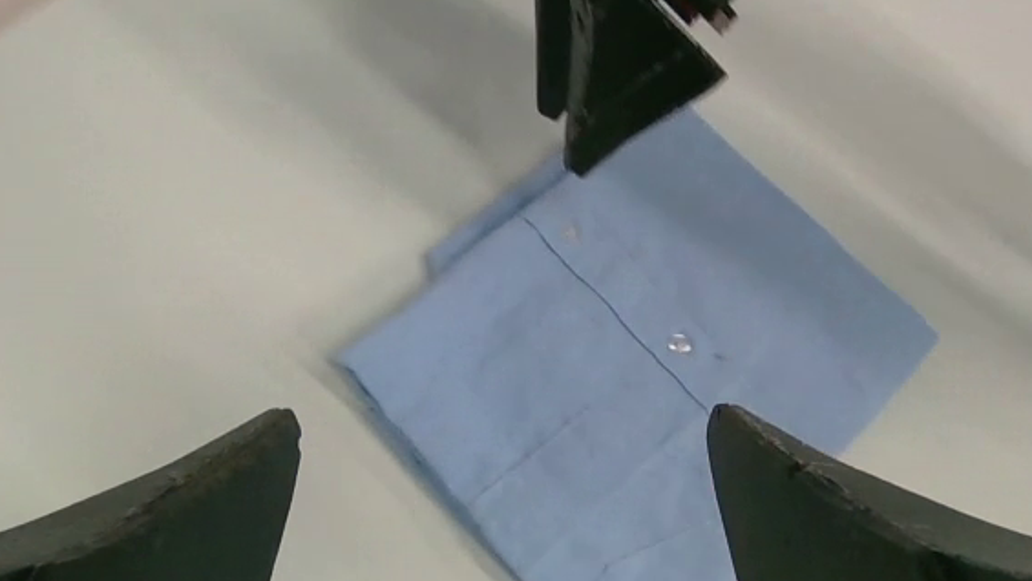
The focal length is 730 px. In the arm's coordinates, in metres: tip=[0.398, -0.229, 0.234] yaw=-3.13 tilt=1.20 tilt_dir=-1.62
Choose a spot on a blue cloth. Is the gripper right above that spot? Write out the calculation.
Blue cloth: at (634, 296)
Spot straight below the gripper: (430, 501)
Gap right in the image: about 0.105 m
Gap up in the image: about 0.106 m
Image right, in the arm's axes = (cos(yaw), sin(yaw)) = (cos(-3.13), sin(-3.13)) = (-1.000, -0.012)
Image up, in the arm's axes = (-sin(yaw), cos(yaw)) = (0.012, -1.000)
Move = gap right * image right + gap up * image up = 0.105 * (-1.000, -0.012) + 0.106 * (0.012, -1.000) = (-0.104, -0.107) m
Target = tip + move = (0.398, -0.229) + (-0.104, -0.107) = (0.294, -0.336) m
Distance to move = sqrt((-0.104)^2 + (-0.107)^2) = 0.149 m
Lined up (within 0.02 m)? 0.149 >= 0.02, so no
